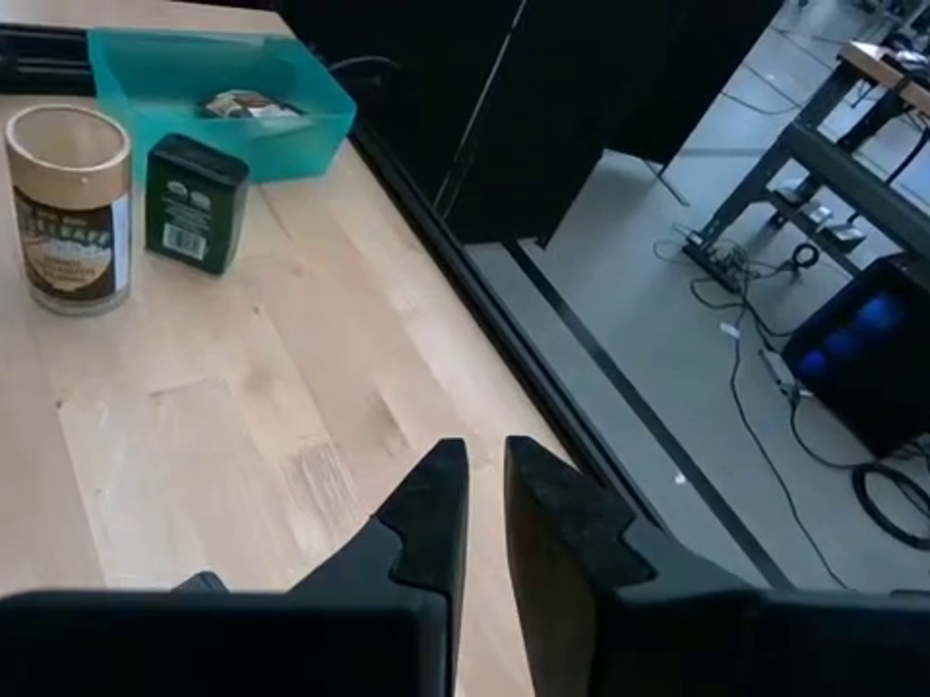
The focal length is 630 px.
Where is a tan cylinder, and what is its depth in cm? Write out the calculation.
Pixel: (66, 144)
Edges: (66, 104), (71, 312)
Size in the image = √((71 − 66)² + (312 − 104)²) = 208 px
True size ≈ 11.8 cm
Depth = focal length × true size ÷ size in the image = 630 × 11.8 ÷ 208 = 35.7 cm
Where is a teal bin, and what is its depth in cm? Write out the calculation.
Pixel: (161, 70)
Edges: (101, 105), (353, 105)
Size in the image = 353 − 101 = 252 px
True size ≈ 19.5 cm
Depth = focal length × true size ÷ size in the image = 630 × 19.5 ÷ 252 = 48.8 cm
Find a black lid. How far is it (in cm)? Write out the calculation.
Pixel: (179, 148)
Edges: (158, 142), (247, 177)
Size in the image = √((247 − 158)² + (177 − 142)²) = 96 px
True size ≈ 5.7 cm
Depth = focal length × true size ÷ size in the image = 630 × 5.7 ÷ 96 = 37.4 cm
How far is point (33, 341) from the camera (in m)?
0.363
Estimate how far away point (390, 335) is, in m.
0.463
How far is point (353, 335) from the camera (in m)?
0.451
